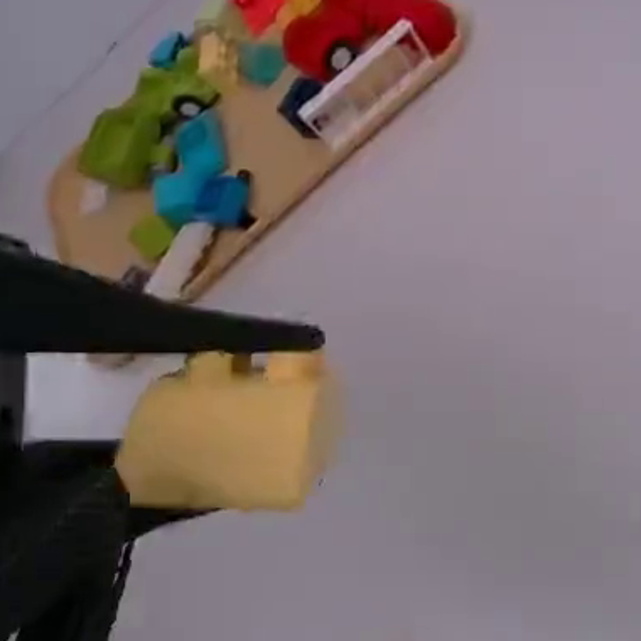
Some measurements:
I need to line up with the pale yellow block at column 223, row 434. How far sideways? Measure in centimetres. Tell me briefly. 2.8 centimeters left, roughly.
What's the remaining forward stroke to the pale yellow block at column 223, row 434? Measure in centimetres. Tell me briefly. The pale yellow block at column 223, row 434: 1.4 centimeters.
